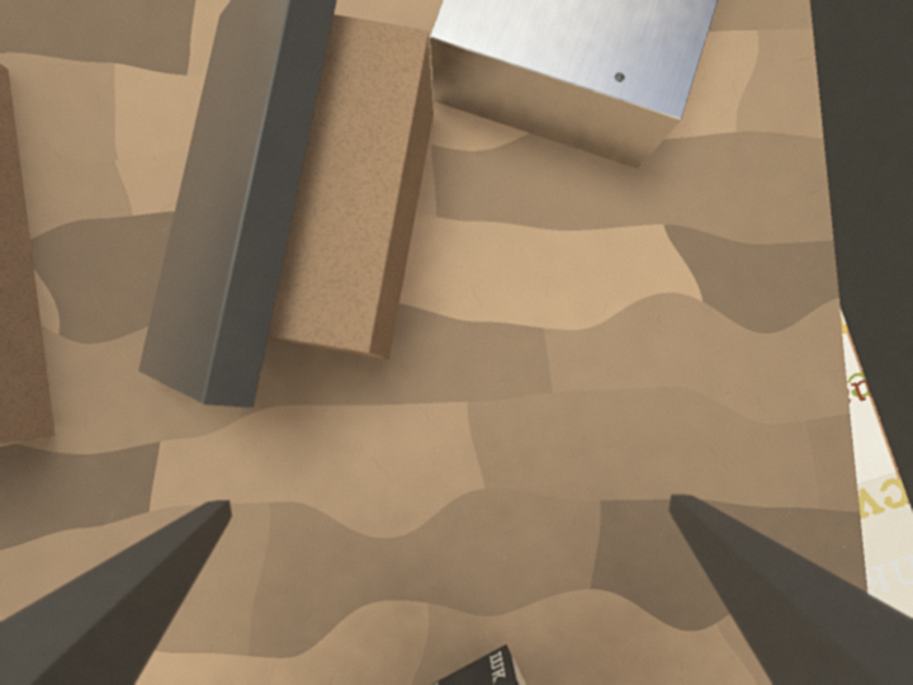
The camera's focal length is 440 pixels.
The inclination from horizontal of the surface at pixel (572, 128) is 90°.
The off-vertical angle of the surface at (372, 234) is 90°.
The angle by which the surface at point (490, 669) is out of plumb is 0°.
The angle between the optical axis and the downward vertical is 5°.
